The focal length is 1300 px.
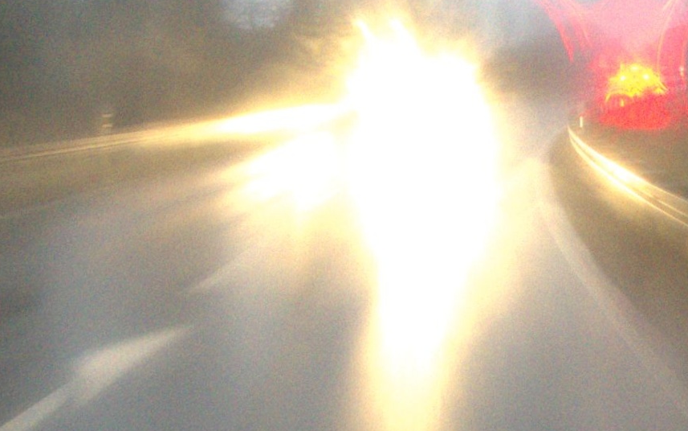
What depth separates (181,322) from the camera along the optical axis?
8715 millimetres

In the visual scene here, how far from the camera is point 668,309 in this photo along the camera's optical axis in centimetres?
1018

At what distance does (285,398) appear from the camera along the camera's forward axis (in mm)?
6702

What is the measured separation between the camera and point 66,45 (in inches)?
2581

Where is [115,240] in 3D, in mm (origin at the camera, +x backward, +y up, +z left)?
(-22868, -382, 3947)

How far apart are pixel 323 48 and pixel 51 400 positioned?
47.1m

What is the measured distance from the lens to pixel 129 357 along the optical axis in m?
7.90

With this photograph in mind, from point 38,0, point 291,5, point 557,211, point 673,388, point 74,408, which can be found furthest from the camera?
point 38,0

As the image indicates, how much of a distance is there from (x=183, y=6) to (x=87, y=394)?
106 feet

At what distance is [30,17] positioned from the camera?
65.2 meters

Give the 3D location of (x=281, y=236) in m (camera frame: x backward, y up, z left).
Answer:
(-14.35, -0.21, 0.68)

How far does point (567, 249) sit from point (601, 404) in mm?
6924

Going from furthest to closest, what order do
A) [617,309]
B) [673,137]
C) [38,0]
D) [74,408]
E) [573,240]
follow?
1. [38,0]
2. [673,137]
3. [573,240]
4. [617,309]
5. [74,408]

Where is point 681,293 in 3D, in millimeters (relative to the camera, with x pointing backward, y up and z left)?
(-10777, -629, -2829)

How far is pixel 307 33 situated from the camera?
52997 mm

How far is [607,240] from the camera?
49.0ft

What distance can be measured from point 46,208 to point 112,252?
213 inches

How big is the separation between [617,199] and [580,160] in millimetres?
4120

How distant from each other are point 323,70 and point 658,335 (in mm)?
44902

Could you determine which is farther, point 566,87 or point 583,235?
point 566,87

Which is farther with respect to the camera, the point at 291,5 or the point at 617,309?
the point at 291,5

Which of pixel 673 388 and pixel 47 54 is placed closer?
pixel 673 388

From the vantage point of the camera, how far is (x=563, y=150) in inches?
942
